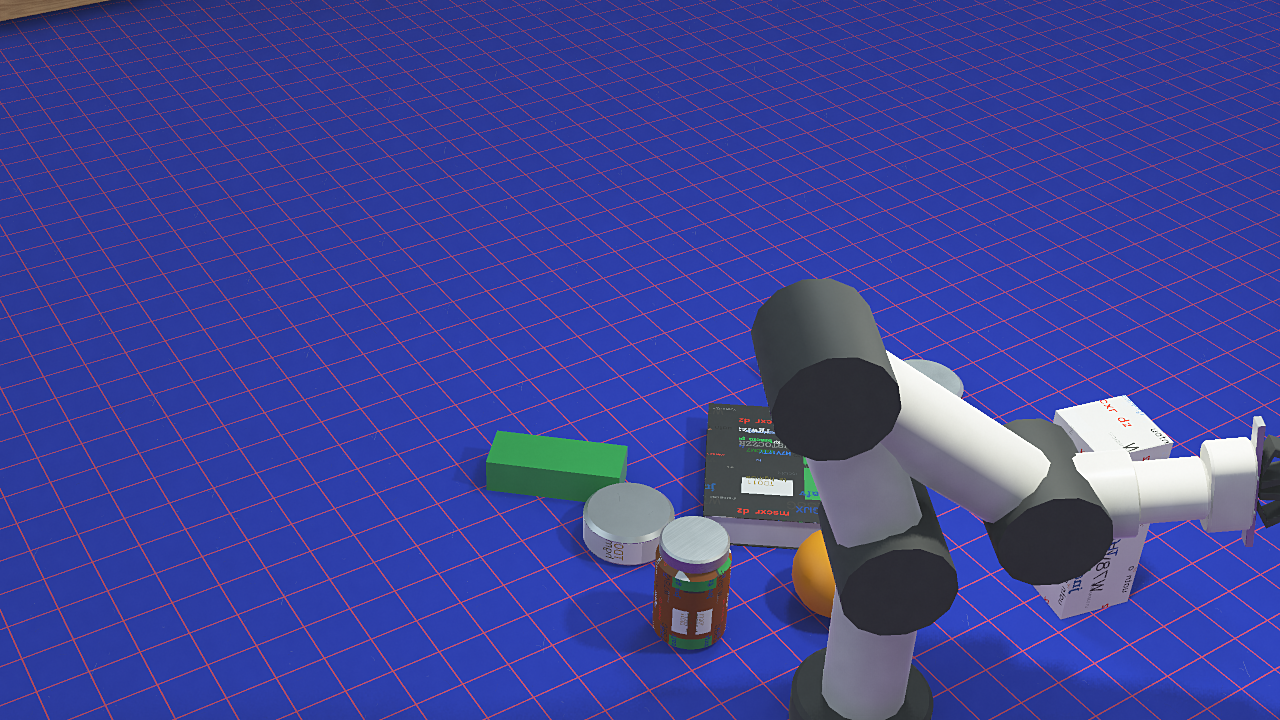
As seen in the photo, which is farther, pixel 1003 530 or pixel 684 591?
pixel 684 591

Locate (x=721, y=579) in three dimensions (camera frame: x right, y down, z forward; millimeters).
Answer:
(69, 185, 1341)

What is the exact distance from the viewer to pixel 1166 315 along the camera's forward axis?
183.9 centimetres

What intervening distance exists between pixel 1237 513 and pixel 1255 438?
6.3 centimetres

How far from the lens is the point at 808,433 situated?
1.079 m

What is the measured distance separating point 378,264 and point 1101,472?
37.78 inches

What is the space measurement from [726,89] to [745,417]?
0.817 metres

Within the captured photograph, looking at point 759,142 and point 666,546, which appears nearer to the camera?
point 666,546

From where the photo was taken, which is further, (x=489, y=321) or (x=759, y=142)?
(x=759, y=142)

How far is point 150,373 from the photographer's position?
66.35 inches

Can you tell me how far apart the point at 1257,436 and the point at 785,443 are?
373 millimetres

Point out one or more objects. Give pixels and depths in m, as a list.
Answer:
- can [625, 522]: 1.464 m
- book [756, 481]: 1.518 m

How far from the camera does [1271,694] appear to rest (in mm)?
1363

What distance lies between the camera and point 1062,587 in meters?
1.415

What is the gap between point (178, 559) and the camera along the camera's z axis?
1.455m

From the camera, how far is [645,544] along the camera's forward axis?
145.1cm

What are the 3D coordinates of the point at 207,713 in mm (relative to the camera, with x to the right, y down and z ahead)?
(-355, 290, 1308)

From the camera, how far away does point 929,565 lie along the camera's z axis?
3.808ft
